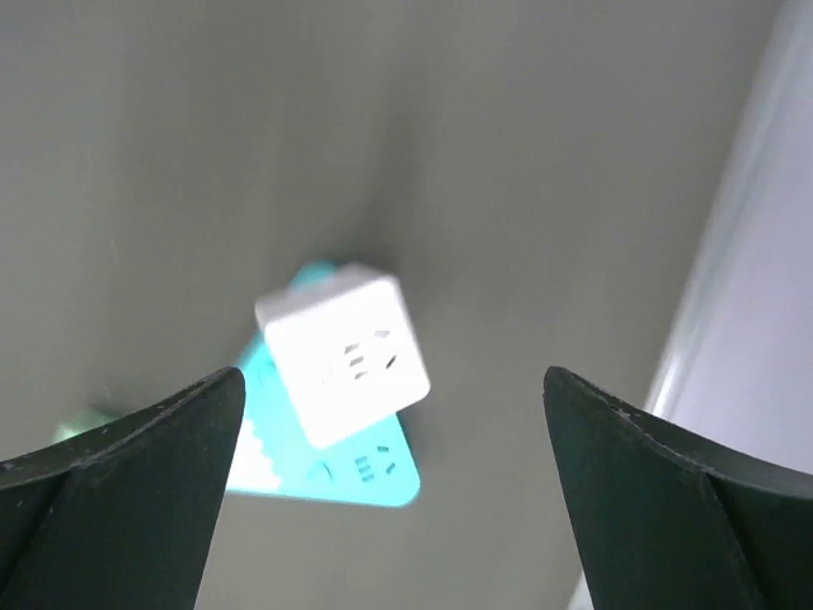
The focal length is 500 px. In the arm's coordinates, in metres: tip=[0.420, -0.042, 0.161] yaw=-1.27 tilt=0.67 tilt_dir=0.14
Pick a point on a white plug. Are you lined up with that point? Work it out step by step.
White plug: at (339, 336)
Where the gripper would land if it went straight down: (377, 327)
Error right in the image ≈ -0.015 m
Error up in the image ≈ -0.003 m
Image right, in the arm's axes = (cos(yaw), sin(yaw)) = (cos(-1.27), sin(-1.27)) = (0.296, -0.955)
Image up, in the arm's axes = (-sin(yaw), cos(yaw)) = (0.955, 0.296)
Move = error right × image right + error up × image up = -0.015 × (0.296, -0.955) + (-0.003) × (0.955, 0.296) = (-0.007, 0.013) m
Target = tip + move = (0.420, -0.042) + (-0.007, 0.013) = (0.413, -0.029) m
Distance to move = √((-0.007)² + 0.013²) = 0.015 m
Lined up (within 0.02 m)? 0.015 < 0.02, so yes
